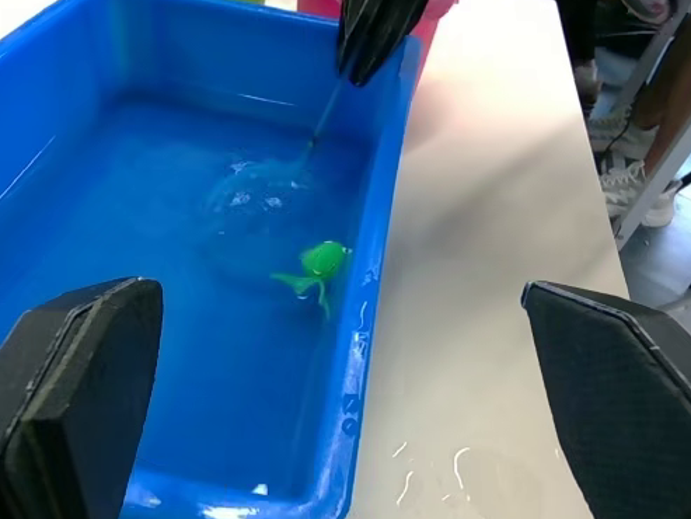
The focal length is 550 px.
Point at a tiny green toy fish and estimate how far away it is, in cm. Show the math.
Position in the image: (321, 263)
Edge pixels: (301, 294), (338, 244)
Span in the image = sqrt((338 - 301)^2 + (294 - 244)^2) = 62 px
Physical span: about 3.0 cm
Depth = focal length * physical span / span in the image = 550 * 3.0 / 62 = 26.6 cm
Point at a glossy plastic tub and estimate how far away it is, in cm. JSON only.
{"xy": [100, 147], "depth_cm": 31.0}
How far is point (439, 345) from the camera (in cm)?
26.0
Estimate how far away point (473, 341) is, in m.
0.27
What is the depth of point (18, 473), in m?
0.06
